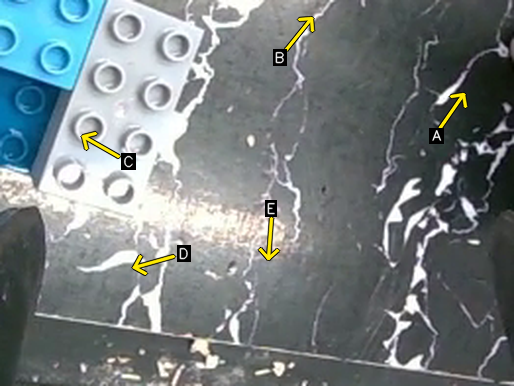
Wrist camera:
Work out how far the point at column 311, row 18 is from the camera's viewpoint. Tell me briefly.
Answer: Its depth is about 29.0 centimeters.
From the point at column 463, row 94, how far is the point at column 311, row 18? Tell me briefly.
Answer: approx 8.0 centimeters
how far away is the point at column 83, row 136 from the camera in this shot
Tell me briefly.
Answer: That's 23.1 centimeters.
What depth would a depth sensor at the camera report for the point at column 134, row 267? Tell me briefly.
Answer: It's about 29.1 centimeters away.
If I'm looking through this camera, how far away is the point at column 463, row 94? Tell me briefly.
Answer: Maybe 32.4 centimeters.
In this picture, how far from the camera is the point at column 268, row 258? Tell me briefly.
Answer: 31.0 centimeters, roughly.
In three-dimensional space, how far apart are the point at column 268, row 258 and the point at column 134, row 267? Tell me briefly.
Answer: I get 5.4 centimeters.
